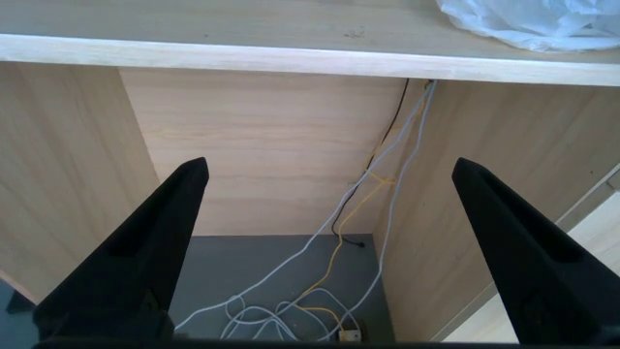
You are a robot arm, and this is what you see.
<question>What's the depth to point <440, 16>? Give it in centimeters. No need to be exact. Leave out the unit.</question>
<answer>29</answer>
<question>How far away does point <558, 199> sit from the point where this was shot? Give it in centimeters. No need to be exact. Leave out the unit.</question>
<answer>46</answer>
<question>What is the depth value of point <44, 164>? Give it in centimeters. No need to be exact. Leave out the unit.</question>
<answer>49</answer>
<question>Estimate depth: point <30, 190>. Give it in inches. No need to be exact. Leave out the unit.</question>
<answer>18</answer>
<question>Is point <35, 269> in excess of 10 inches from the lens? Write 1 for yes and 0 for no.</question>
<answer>1</answer>
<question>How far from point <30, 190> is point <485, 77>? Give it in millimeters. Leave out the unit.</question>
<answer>590</answer>
